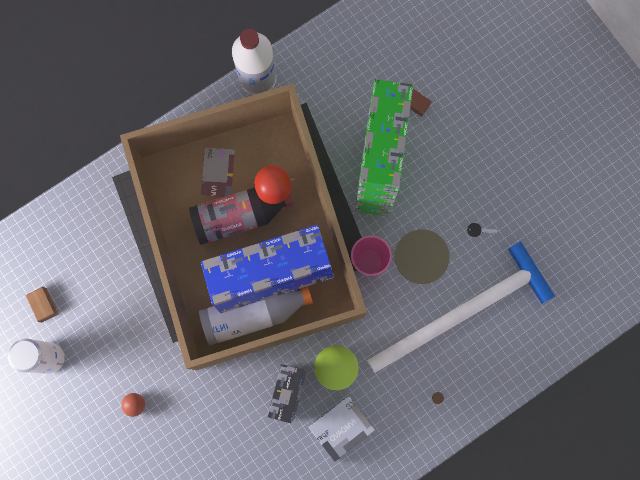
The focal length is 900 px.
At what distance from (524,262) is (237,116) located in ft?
1.812

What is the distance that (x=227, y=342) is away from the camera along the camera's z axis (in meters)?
1.540

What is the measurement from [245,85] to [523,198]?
20.81 inches

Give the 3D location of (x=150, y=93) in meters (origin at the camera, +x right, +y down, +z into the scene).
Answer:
(-0.491, -0.425, 2.598)

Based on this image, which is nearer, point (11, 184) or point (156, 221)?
point (156, 221)

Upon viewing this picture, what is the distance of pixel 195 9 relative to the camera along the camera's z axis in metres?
2.640

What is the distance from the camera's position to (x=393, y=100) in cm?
137.0

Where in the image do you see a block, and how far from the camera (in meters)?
(42, 304), 1.530 meters

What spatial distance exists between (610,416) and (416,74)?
128.8 cm

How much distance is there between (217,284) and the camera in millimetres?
1433

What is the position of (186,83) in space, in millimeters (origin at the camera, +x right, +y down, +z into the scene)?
(-388, -454, 2603)

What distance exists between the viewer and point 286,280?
142.4cm

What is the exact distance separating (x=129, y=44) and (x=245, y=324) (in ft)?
4.622

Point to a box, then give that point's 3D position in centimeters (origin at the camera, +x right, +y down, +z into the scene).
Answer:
(384, 147), at (9.8, -14.0, 135.8)

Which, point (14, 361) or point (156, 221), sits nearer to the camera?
point (14, 361)

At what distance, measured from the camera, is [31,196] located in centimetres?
255.0

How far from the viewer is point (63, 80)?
8.551ft

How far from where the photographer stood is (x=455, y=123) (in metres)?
1.605

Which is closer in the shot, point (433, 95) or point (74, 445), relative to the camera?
point (74, 445)
